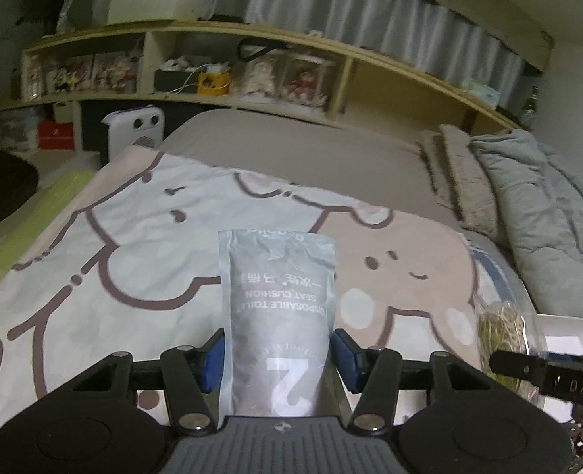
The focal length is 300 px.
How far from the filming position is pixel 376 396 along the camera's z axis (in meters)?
0.068

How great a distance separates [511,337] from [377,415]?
192 mm

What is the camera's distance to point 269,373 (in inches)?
4.59

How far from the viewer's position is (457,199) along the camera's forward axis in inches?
28.84

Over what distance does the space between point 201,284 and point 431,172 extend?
839mm

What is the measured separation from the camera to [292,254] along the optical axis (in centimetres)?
15.8

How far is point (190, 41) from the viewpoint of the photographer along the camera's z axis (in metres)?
1.001

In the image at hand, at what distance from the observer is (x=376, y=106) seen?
116.0cm

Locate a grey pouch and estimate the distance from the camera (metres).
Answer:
[278, 314], 0.134 metres

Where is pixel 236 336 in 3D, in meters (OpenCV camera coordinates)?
(-0.025, 0.045, 0.129)

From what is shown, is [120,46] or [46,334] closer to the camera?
[46,334]

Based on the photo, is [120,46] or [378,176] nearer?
[378,176]

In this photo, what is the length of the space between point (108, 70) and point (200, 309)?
46.78 inches

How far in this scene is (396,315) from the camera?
13.75 inches

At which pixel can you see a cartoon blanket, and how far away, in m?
(131, 263), 0.299 m

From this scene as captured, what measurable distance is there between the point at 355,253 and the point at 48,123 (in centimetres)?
140.4

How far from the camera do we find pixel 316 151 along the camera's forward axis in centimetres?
76.6

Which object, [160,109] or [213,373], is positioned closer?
[213,373]

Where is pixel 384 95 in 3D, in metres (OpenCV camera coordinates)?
(0.398, -0.614, 1.129)
